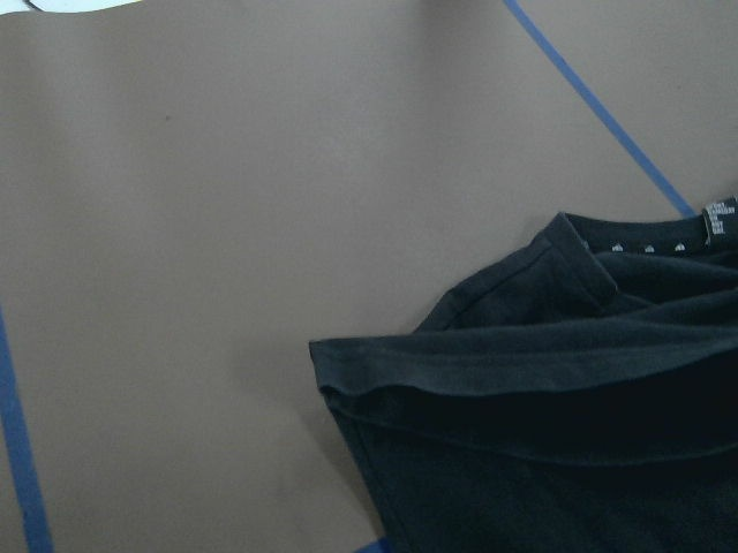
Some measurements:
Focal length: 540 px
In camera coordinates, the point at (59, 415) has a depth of 25.6 cm.
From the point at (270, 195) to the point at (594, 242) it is 19.7 cm.
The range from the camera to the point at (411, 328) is 29.2 cm.
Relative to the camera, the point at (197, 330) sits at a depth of 28.1 cm.
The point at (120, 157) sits 32.6 cm from the camera.
